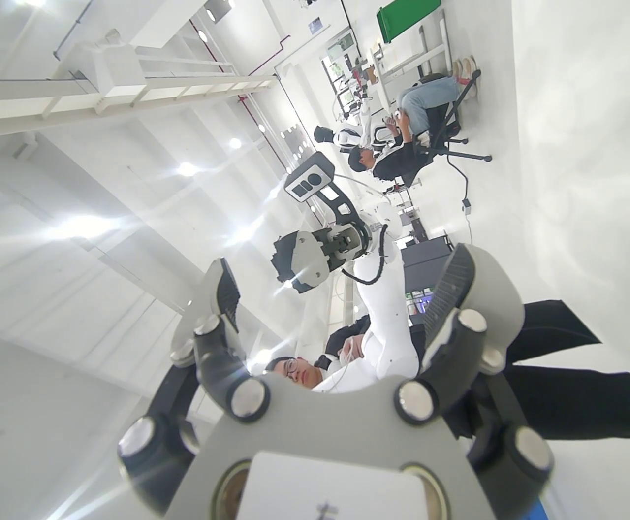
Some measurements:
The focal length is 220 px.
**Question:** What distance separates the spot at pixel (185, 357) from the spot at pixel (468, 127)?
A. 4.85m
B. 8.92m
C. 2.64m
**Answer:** C. 2.64m

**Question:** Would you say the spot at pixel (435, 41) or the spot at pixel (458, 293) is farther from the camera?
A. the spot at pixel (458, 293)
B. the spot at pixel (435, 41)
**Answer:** B. the spot at pixel (435, 41)

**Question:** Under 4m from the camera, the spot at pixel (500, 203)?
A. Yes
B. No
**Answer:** A. Yes

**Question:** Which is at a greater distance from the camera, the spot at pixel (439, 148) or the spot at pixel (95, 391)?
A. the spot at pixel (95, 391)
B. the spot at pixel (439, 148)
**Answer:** A. the spot at pixel (95, 391)

